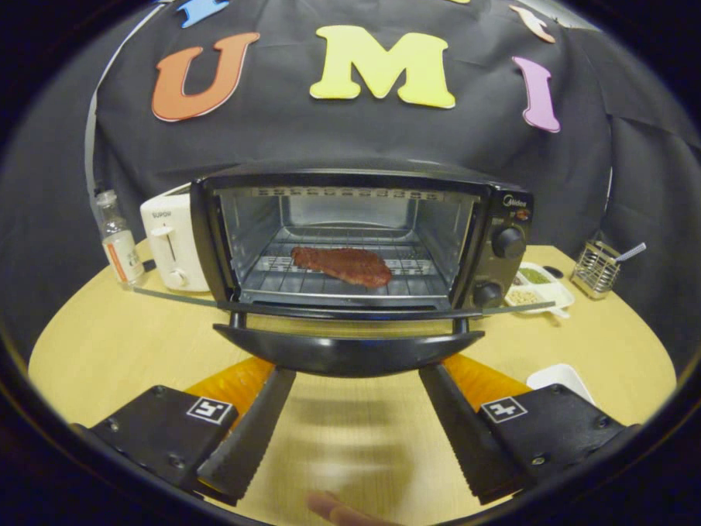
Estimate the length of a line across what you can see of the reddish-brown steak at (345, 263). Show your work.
Physical size: about 13.3 cm
Edge pixels: (292, 251), (392, 275)
Size in pixels = sqrt((392 - 292)^2 + (275 - 251)^2) = 103 px
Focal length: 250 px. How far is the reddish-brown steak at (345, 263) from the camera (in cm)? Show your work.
Distance from the camera = focal length * physical size / size in pixels = 250 * 13.3 / 103 = 32.3 cm
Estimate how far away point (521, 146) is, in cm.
52.9
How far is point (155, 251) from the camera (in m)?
0.276
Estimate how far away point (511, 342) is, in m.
0.260
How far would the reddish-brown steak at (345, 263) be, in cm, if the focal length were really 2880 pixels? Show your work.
Distance from the camera = focal length * physical size / size in pixels = 2880 * 13.3 / 103 = 371.9 cm
